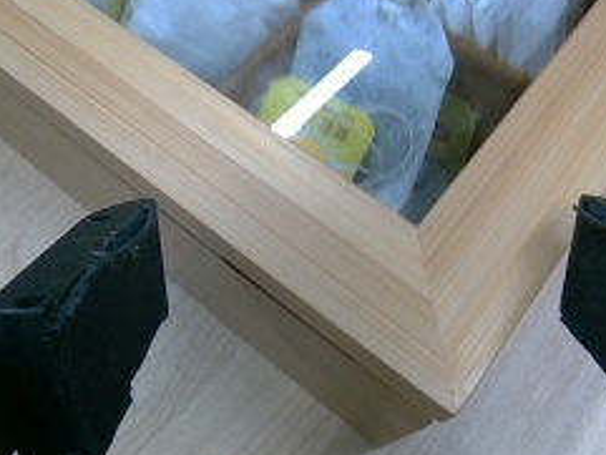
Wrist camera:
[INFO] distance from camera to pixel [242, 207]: 10.7 centimeters
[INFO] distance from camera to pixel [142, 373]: 17.3 centimeters
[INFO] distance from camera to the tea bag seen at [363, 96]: 13.4 centimeters
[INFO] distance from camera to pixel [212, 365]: 17.4 centimeters
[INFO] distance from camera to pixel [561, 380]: 17.1 centimeters
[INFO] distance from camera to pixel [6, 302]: 7.0 centimeters
